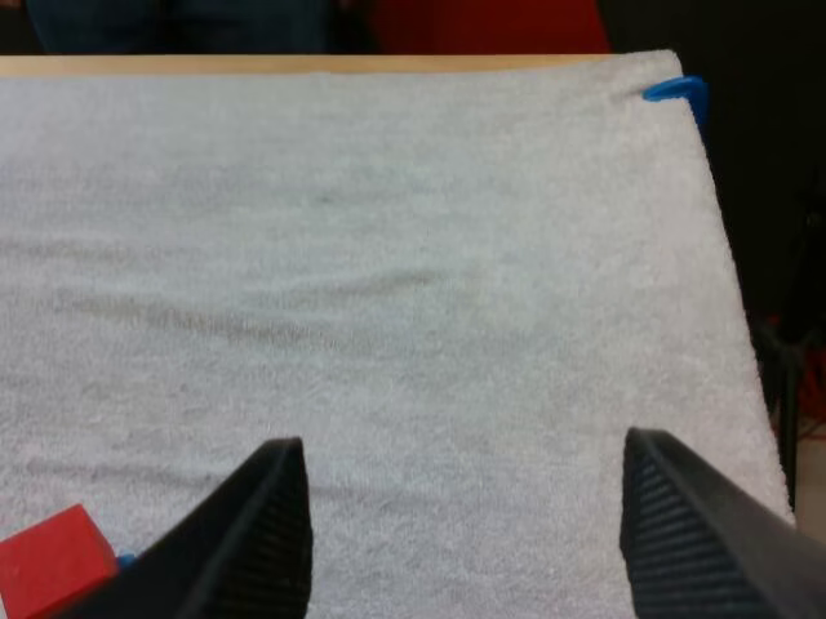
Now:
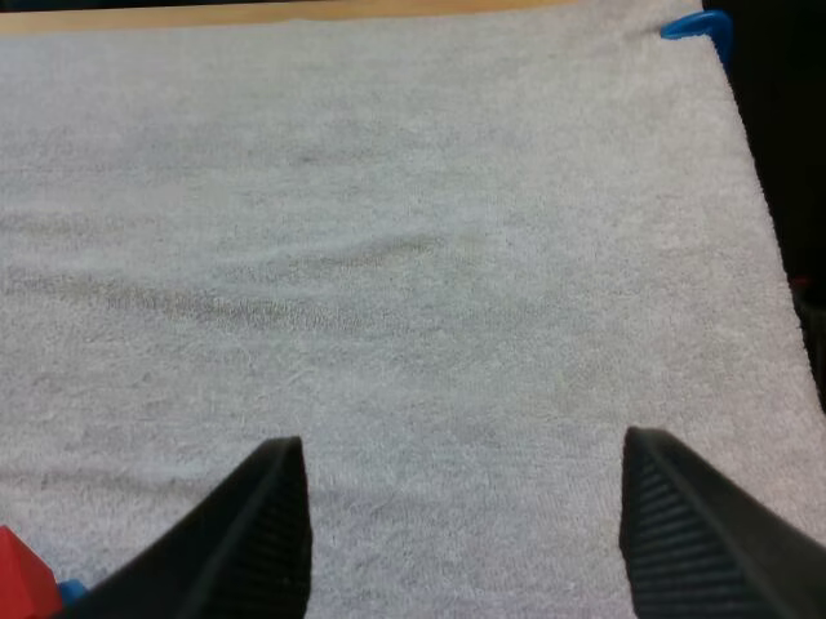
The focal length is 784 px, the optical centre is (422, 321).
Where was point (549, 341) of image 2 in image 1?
[537, 364]
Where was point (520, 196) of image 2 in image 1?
[514, 238]
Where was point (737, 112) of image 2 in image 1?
[708, 169]
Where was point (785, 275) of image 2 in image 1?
[744, 313]
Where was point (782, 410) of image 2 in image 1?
[736, 429]
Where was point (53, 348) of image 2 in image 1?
[100, 361]
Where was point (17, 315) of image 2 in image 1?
[66, 330]
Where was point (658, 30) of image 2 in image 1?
[641, 92]
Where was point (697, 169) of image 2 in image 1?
[670, 219]
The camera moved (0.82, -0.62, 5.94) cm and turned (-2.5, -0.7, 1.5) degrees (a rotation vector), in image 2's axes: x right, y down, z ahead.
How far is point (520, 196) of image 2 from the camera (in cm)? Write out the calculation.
In image 1: (514, 238)
Lens distortion: small
Corrected for the turn = (514, 238) rotated by (2.5, 0.7, -1.5) degrees = (522, 201)
Shift in y = 201 - 196 = 5 px, too small to triangulate
Estimated depth ~ 48.8 cm
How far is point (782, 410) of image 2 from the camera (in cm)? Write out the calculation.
In image 1: (736, 429)
Lens distortion: small
Corrected for the turn = (736, 429) rotated by (2.5, 0.7, -1.5) degrees = (748, 386)
Shift in x = 748 - 782 = -34 px
Pixels from centre = 748 - 422 = 326 px
Depth = (focal length * move right - pixels from centre * move ahead) / shift = (784 * 0.82 - 326 * 5.94) / (-34) = (642.88 - 1936.44) / (-34) = -1293.56 / (-34) = 38.0 cm
